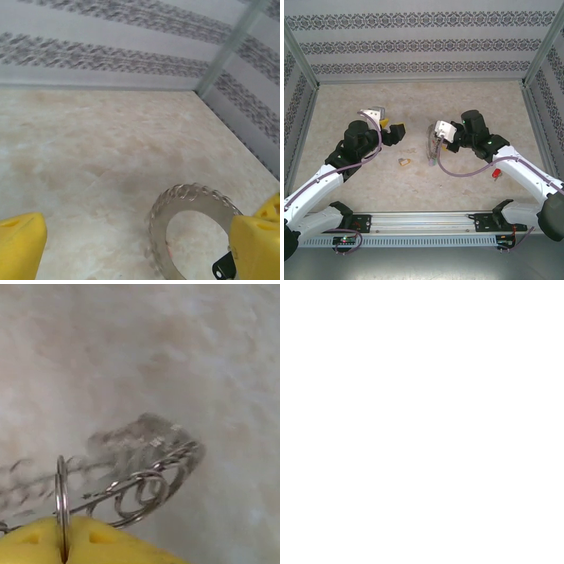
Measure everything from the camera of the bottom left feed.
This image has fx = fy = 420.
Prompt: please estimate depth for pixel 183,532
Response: 34.0 cm

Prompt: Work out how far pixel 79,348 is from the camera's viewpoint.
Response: 34.8 cm

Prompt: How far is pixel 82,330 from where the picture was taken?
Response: 35.5 cm

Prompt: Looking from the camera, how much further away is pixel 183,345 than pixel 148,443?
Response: 6.2 cm

